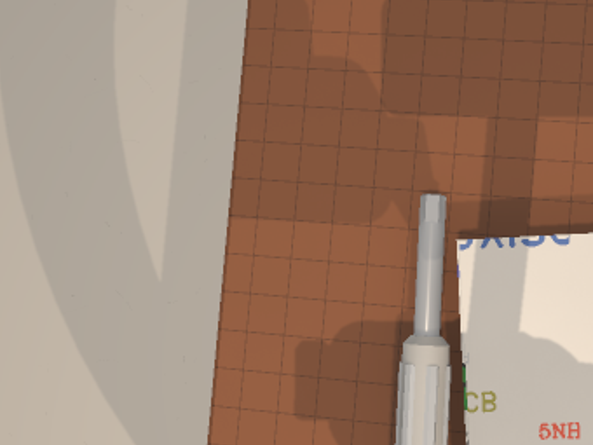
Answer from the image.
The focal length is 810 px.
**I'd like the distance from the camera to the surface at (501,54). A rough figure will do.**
approximately 12 inches

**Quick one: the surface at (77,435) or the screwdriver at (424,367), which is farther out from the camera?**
the surface at (77,435)

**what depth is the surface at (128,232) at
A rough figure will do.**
approximately 38 inches

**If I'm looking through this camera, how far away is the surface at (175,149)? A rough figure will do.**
approximately 38 inches

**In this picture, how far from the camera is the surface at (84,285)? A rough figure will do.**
approximately 39 inches

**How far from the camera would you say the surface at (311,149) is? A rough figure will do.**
approximately 12 inches

